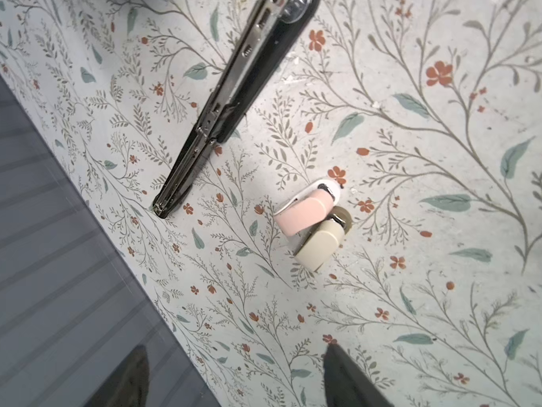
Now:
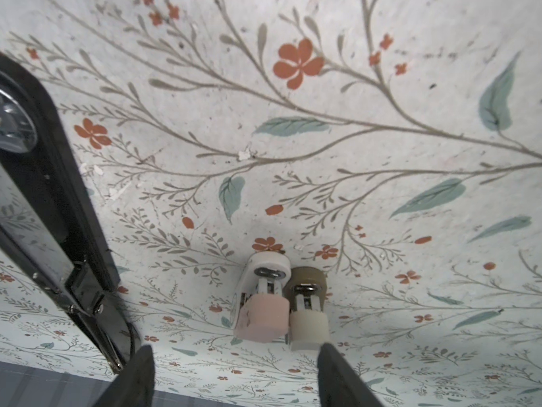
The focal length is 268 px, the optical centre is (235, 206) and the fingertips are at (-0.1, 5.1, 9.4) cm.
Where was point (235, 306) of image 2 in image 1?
[273, 215]
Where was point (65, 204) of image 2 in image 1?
[261, 65]
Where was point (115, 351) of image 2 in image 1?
[169, 199]
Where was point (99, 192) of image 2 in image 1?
[282, 73]
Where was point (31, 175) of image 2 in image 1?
[267, 36]
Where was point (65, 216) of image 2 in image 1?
[255, 71]
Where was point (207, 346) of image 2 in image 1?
[217, 244]
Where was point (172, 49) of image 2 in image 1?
[393, 28]
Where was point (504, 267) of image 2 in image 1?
[457, 293]
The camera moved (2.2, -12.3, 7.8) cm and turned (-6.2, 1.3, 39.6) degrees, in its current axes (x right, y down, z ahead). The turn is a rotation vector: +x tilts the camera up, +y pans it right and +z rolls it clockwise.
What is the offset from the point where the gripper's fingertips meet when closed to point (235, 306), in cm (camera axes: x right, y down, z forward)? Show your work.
Same point in image 1: (273, 215)
Lens distortion: small
Corrected for the turn = (273, 215) rotated by (6.2, -1.3, -39.6) degrees = (255, 164)
Parallax in y = 164 - 306 = -142 px
Pixels from centre = 164 - 206 = -42 px
Depth = (focal length * move down - pixels from centre * move ahead) / parallax = (268 * (-12.3) - (-42) * 7.8) / (-142) = (-3296.4 - (-327.6)) / (-142) = -2968.8 / (-142) = 20.9 cm
Right of the camera: about 0.0 cm
Down from the camera: about 7.3 cm
Offset = (right, down, depth) - fingertips = (0.0, 7.3, 20.9) - (-0.1, 5.1, 9.4) = (0.1, 2.2, 11.5) cm
Between the fingers? no
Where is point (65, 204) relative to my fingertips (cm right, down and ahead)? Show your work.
Same point in image 1: (261, 65)
Lens distortion: small
Corrected for the turn = (261, 65) rotated by (6.2, -1.3, -39.6) degrees = (145, 47)
Parallax in y = 47 - 204 = -157 px
Pixels from centre = 47 - 206 = -159 px
Depth = (focal length * move down - pixels from centre * move ahead) / parallax = (268 * (-12.3) - (-159) * 7.8) / (-157) = (-3296.4 - (-1240.2)) / (-157) = -2056.2 / (-157) = 13.1 cm
Right of the camera = (x - centre x) * depth / focal length = (65 - 235) * 13.1 / 268 = -8.3 cm
Down from the camera = (y - centre y) * depth / focal length = (204 - 206) * 13.1 / 268 = -0.1 cm
Offset = (right, down, depth) - fingertips = (-8.3, -0.1, 13.1) - (-0.1, 5.1, 9.4) = (-8.2, -5.2, 3.7) cm
Between the fingers? no
